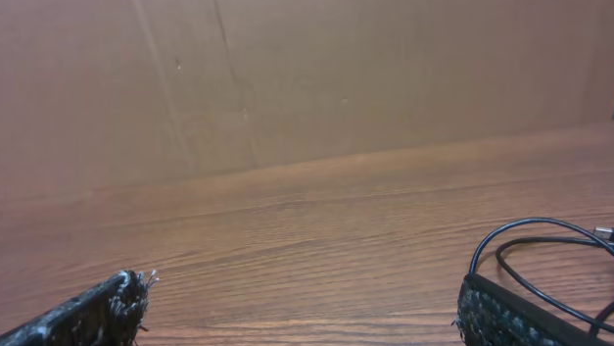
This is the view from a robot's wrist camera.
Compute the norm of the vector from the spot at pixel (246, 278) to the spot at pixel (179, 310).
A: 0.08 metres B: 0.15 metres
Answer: A
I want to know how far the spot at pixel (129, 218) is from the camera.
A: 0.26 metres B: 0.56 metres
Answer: B
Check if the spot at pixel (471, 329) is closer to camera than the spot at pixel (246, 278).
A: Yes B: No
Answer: A
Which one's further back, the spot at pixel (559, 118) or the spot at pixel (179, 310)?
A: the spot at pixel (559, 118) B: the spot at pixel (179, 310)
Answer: A
